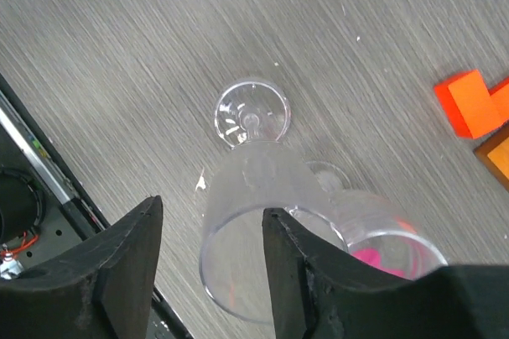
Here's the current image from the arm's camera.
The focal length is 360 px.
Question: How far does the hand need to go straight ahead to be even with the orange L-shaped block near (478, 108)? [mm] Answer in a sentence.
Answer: The fingertips would draw level with the orange L-shaped block near (478, 108) after a forward move of 138 mm.

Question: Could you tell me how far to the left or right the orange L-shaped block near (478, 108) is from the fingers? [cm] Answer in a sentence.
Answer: Lining my fingers up with the orange L-shaped block near (478, 108) takes a sideways move of 21.3 cm right.

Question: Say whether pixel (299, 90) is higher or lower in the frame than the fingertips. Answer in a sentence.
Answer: In the frame, pixel (299, 90) appears higher than the fingertips.

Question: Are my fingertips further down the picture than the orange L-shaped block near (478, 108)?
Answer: Yes.

